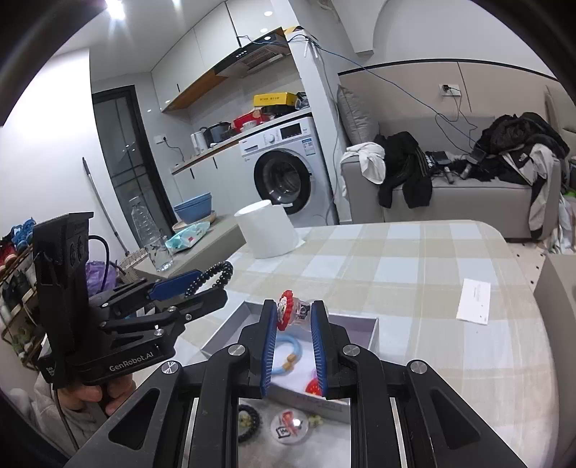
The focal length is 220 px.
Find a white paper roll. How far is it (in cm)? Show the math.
Position in the image: (266, 228)
Opposite edges: (245, 240), (288, 218)
Size in pixels = √((288 − 245)² + (240 − 218)²) = 48 px
Actual size ≈ 11.7 cm
Distance = focal length × actual size ÷ size in pixels = 220 × 11.7 ÷ 48 = 53.6 cm
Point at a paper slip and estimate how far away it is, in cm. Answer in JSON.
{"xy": [475, 298], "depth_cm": 23.5}
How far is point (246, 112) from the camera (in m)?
1.900
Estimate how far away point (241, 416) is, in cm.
19.1
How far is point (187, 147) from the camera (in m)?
2.211
